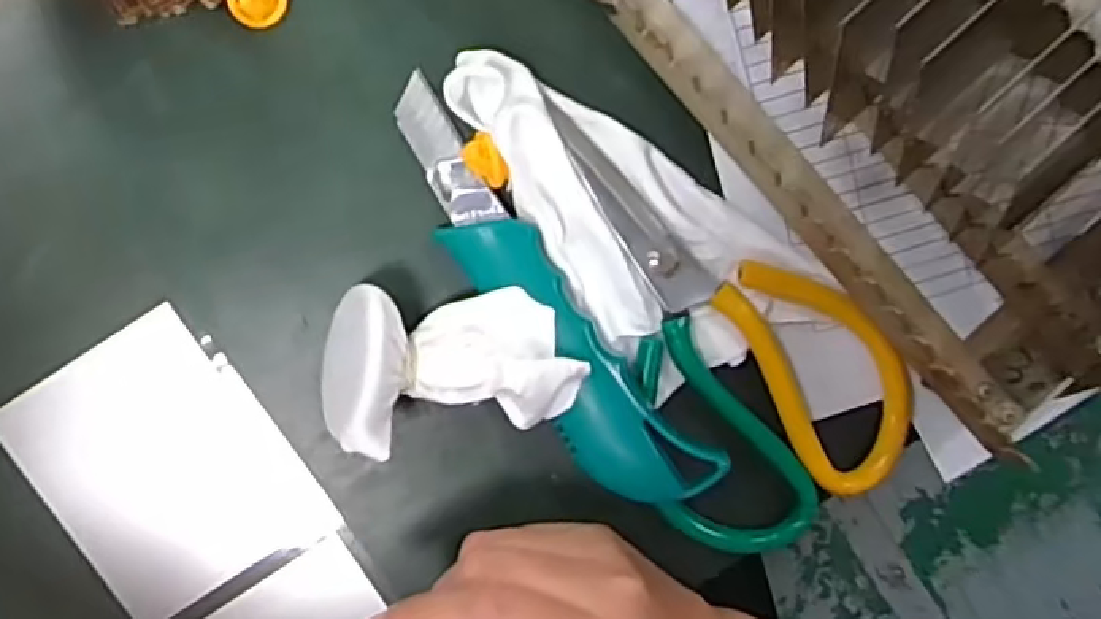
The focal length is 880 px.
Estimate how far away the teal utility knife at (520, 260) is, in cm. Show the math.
Edges: (394, 109), (700, 493)
Physical size across the view ≈ 18.0 cm
Size in the image = √((700 - 394)² + (493 - 109)²) = 491 px
Depth = focal length · physical size / size in the image = 880 · 18.0 / 491 = 32.3 cm
